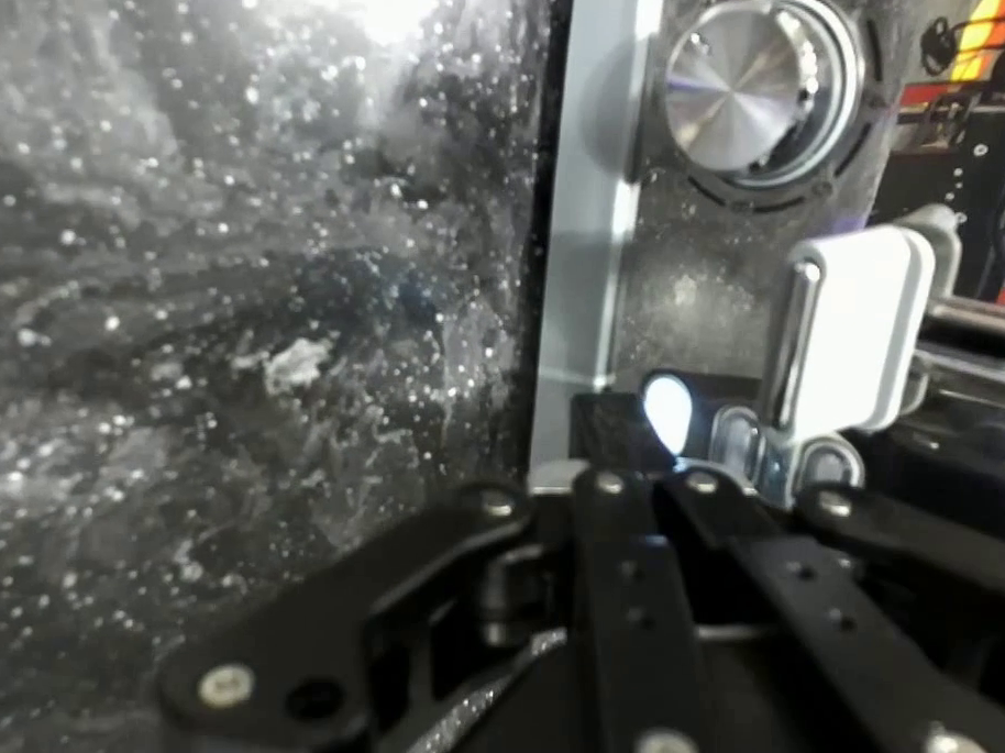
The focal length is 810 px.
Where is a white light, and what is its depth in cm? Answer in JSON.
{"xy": [665, 391], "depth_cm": 16.2}
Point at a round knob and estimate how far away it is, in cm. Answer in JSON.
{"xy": [743, 67], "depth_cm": 12.7}
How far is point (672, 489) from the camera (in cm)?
12.6
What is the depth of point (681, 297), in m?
0.15
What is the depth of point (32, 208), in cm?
12.1
